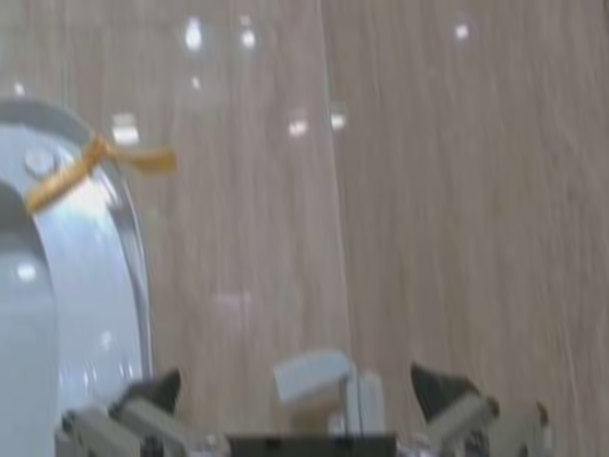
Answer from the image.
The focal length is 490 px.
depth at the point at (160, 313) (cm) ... 79.6
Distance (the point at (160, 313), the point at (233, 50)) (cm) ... 38.9
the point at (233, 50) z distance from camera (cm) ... 90.4
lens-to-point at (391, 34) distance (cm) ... 58.2
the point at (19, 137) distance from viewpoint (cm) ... 53.9
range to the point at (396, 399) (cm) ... 60.5
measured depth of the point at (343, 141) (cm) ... 83.5
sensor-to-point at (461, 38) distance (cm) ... 41.6
